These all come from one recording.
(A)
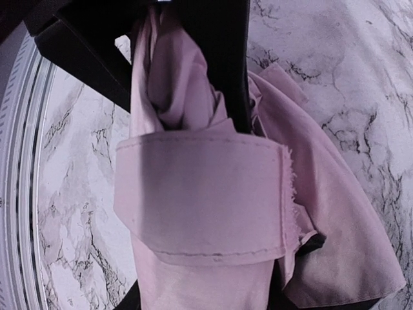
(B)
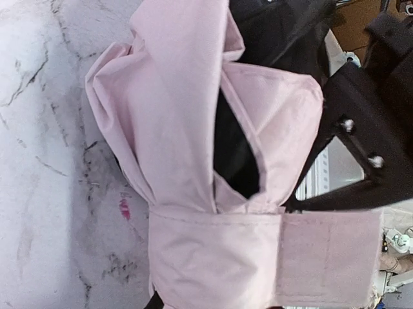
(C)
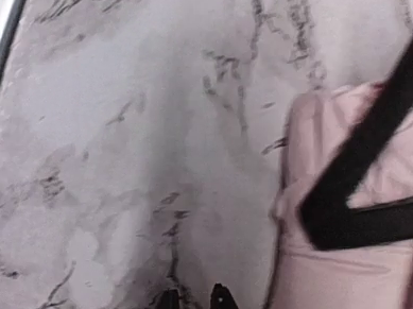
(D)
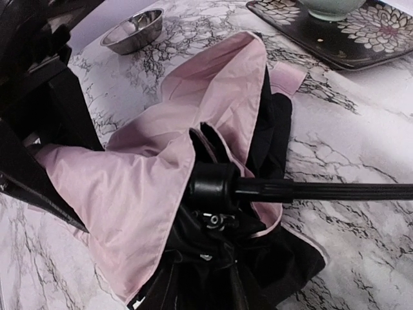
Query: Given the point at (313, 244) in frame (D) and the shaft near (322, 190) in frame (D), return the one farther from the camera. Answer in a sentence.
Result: Between the point at (313, 244) in frame (D) and the shaft near (322, 190) in frame (D), the greater distance from the camera belongs to the point at (313, 244) in frame (D).
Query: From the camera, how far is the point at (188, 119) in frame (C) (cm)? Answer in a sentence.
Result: Looking through the camera, the point at (188, 119) in frame (C) is about 12.3cm away.
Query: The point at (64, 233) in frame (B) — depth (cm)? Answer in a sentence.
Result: From the lens, the point at (64, 233) in frame (B) is about 6.7cm away.
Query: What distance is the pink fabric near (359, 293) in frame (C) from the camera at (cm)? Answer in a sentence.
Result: The depth of the pink fabric near (359, 293) in frame (C) is 9.2cm.
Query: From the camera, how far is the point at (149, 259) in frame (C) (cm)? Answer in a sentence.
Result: The camera sees the point at (149, 259) in frame (C) at a depth of 11.7cm.
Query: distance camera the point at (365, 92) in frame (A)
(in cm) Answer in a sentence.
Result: The camera is separated from the point at (365, 92) in frame (A) by 10.3cm.
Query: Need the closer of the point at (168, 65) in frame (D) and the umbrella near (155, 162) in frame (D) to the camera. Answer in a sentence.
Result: Checking the point at (168, 65) in frame (D) against the umbrella near (155, 162) in frame (D), the one with less depth is the umbrella near (155, 162) in frame (D).
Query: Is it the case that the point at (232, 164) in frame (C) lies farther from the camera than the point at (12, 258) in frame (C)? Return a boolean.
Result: true
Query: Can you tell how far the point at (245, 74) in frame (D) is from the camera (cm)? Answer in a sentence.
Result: The camera is separated from the point at (245, 74) in frame (D) by 11.1cm.
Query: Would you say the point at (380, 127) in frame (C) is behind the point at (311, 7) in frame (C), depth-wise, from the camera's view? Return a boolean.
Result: false
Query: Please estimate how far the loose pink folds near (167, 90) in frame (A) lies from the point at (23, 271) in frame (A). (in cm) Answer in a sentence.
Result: The segment joining the loose pink folds near (167, 90) in frame (A) and the point at (23, 271) in frame (A) has a length of 22.9cm.
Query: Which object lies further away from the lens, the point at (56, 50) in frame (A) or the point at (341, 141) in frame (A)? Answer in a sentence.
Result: Of the point at (56, 50) in frame (A) and the point at (341, 141) in frame (A), the one with the larger depth is the point at (341, 141) in frame (A).
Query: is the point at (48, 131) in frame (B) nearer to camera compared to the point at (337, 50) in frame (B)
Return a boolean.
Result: true
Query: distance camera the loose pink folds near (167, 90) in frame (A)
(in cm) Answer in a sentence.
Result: Seen from the camera, the loose pink folds near (167, 90) in frame (A) lies at a depth of 5.3cm.
